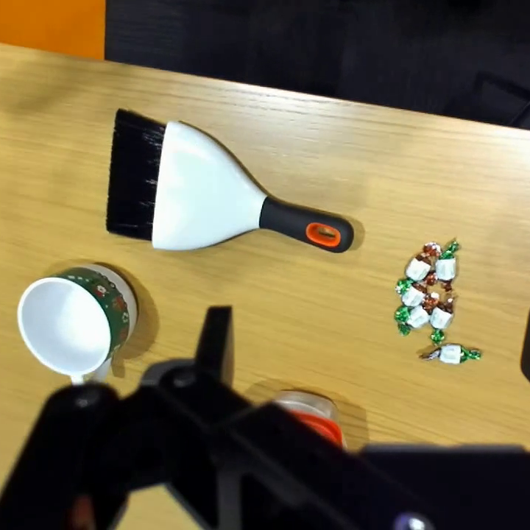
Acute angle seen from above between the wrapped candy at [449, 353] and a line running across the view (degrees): 3
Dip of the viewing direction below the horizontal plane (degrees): 67
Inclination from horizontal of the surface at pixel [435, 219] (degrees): 0
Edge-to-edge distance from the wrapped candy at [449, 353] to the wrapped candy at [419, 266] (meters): 0.079
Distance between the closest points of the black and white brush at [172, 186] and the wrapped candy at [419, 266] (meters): 0.065
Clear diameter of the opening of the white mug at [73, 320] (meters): 0.113
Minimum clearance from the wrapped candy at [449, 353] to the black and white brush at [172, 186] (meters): 0.148
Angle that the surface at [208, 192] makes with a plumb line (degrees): 89
